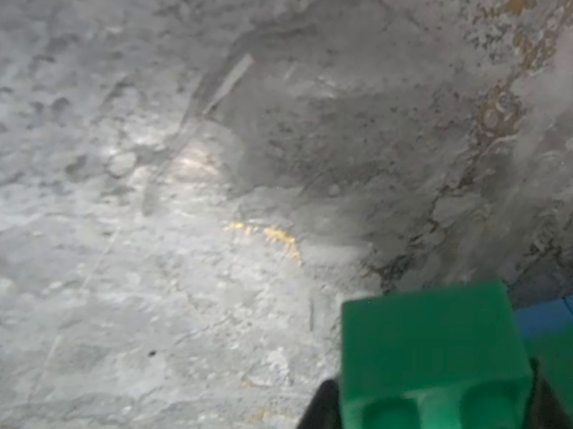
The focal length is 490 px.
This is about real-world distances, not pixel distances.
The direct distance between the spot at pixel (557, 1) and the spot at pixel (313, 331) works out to 9.5 cm.
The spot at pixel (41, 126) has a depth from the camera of 9.8 cm.
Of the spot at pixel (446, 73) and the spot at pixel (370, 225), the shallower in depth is the spot at pixel (446, 73).
